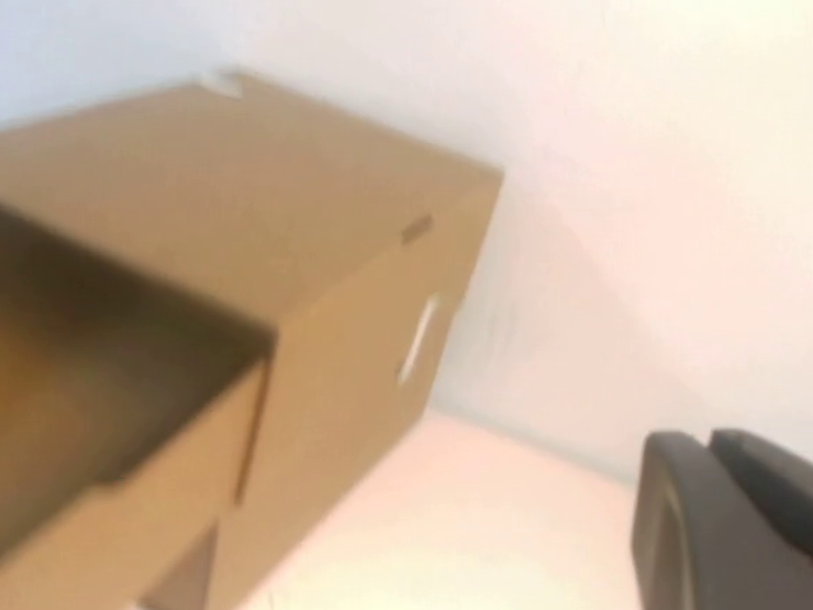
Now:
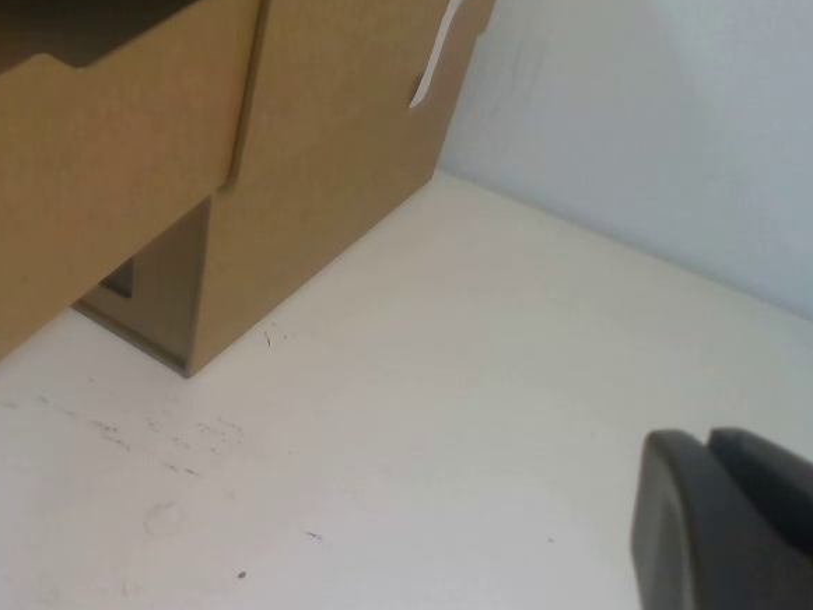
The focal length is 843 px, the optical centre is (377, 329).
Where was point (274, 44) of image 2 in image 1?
[274, 402]
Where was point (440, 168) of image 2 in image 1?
[429, 406]
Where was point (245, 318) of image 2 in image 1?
[249, 586]
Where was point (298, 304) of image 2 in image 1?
[297, 562]
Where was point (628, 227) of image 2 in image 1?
[600, 464]
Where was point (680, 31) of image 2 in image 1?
[631, 310]
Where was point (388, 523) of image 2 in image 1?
out of view
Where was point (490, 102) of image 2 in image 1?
[471, 355]
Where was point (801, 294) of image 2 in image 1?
hidden
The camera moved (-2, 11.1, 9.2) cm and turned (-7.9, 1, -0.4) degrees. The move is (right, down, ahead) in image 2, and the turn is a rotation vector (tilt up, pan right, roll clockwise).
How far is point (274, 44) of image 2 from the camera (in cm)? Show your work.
Same point in image 1: (274, 402)
Lens distortion: small
Without the rotation = (274, 402) rotated by (7.9, -1, 0.4) degrees = (259, 285)
Parallax in y = 285 - 44 = 241 px
Pixels from centre = 285 - 329 = -44 px
Depth = (focal length · move down - pixels from centre · move ahead) / parallax = (843 · 11.1 - (-44) · 9.2) / 241 = (9357.3 - (-404.8)) / 241 = 9762.1 / 241 = 40.5 cm
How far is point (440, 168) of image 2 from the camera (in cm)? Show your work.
Same point in image 1: (429, 406)
Lens distortion: small
Without the rotation = (429, 406) rotated by (7.9, -1, 0.4) degrees = (414, 290)
Parallax in y = 290 - 168 = 122 px
Pixels from centre = 290 - 329 = -39 px
Depth = (focal length · move down - pixels from centre · move ahead) / parallax = (843 · 11.1 - (-39) · 9.2) / 122 = (9357.3 - (-358.8)) / 122 = 9716.1 / 122 = 79.6 cm
